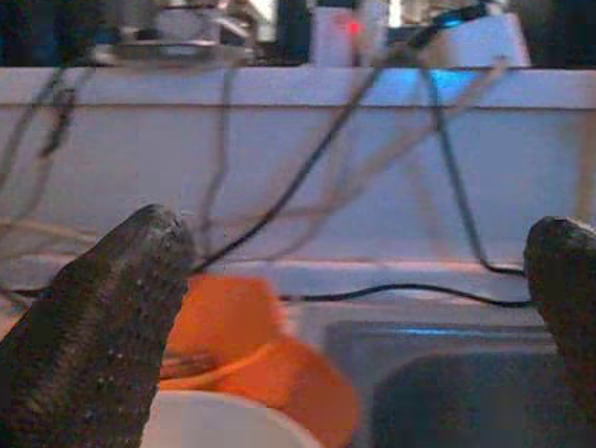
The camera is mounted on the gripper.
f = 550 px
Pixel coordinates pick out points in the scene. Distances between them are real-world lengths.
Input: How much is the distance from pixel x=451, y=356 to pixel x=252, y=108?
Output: ~29.5cm
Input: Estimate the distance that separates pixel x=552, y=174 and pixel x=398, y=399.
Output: ~26.3cm
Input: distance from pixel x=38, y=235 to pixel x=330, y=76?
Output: ~34.4cm
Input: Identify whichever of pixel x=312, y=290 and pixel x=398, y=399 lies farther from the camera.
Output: pixel x=312, y=290
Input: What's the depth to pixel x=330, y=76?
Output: ~49.7cm
